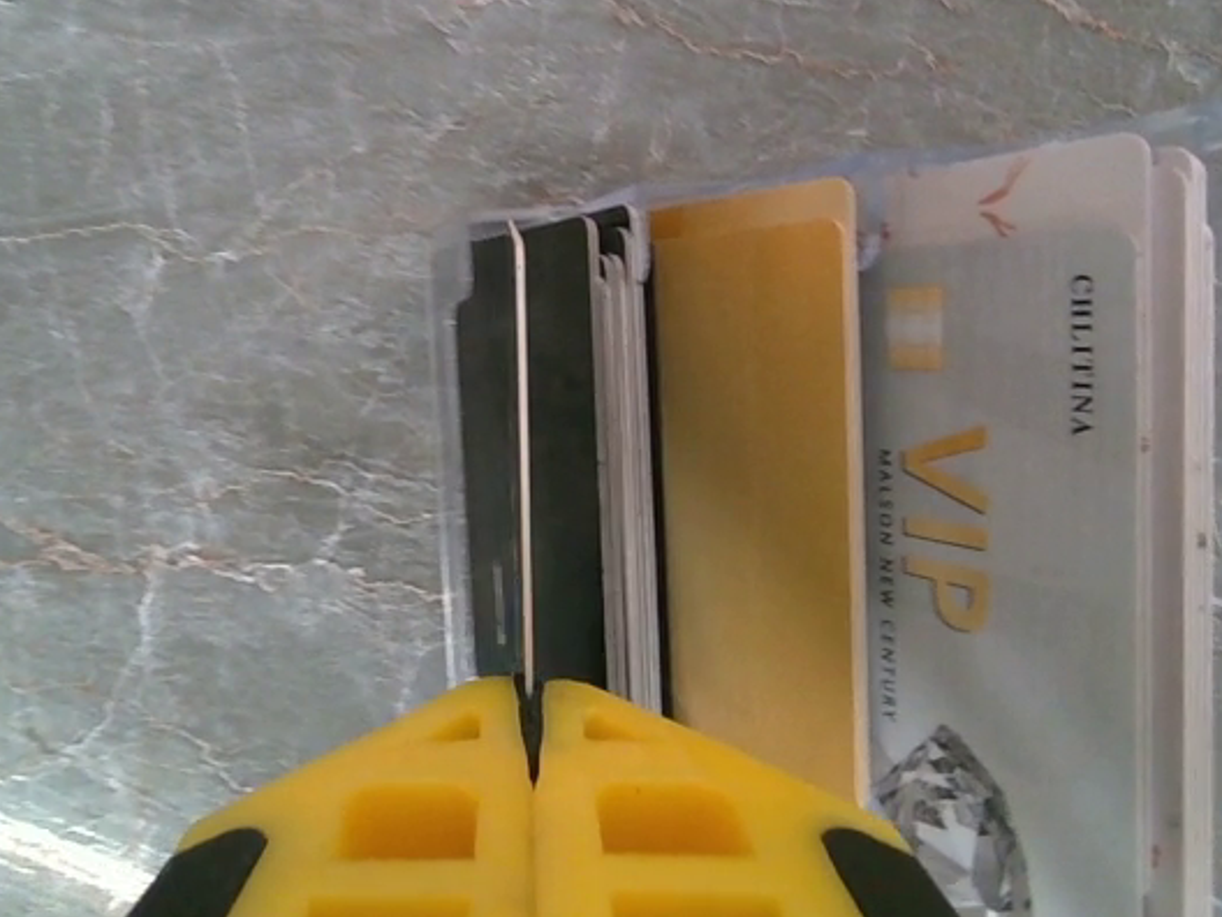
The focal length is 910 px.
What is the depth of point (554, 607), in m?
0.134
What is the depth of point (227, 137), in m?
0.174
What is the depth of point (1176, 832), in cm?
9.7
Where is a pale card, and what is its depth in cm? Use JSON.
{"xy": [1005, 487], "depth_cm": 10.8}
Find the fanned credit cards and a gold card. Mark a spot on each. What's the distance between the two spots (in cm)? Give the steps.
Fanned credit cards: at (762, 464), depth ≈ 12.5 cm
Gold card: at (774, 533), depth ≈ 12.5 cm
Gap in the image plane ≈ 1.0 cm
Depth gap = 12.5 - 12.5 = 0.0 cm
Distance = √(gap in the image plane² + depth gap²) = √(1.0² + 0.0²) = 1.0 cm
